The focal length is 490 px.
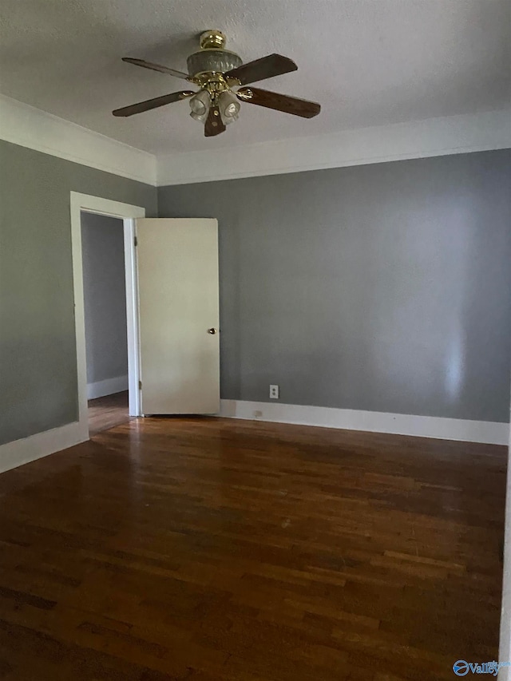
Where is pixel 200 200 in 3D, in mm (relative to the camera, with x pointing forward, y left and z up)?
(4926, 558, 1404)

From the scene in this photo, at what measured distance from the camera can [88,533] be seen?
103 inches

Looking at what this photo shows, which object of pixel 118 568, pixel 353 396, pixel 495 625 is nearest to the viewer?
pixel 495 625

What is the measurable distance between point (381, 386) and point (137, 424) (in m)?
2.32

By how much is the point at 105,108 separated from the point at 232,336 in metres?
2.29

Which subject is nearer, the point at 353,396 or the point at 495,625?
the point at 495,625

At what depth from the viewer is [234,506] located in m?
2.89

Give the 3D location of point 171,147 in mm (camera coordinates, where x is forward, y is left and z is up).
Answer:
(4652, 800, 1834)

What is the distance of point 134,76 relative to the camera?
306cm

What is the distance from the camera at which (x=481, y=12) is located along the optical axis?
2377 millimetres

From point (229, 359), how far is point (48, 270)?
190 centimetres

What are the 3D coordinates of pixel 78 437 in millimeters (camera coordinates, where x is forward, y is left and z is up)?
(4160, 1501, -827)

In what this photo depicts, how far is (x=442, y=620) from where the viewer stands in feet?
6.28

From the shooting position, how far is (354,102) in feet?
11.7

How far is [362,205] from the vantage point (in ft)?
14.1

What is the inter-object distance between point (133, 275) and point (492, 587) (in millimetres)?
3974

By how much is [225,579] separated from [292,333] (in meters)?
2.73

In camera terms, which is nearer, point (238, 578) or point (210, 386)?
point (238, 578)

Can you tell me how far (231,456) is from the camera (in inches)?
148

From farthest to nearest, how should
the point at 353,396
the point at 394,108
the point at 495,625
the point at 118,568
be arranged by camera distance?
the point at 353,396 > the point at 394,108 > the point at 118,568 > the point at 495,625

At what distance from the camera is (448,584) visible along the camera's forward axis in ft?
7.02

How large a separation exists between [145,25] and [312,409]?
129 inches

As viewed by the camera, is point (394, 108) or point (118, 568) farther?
point (394, 108)
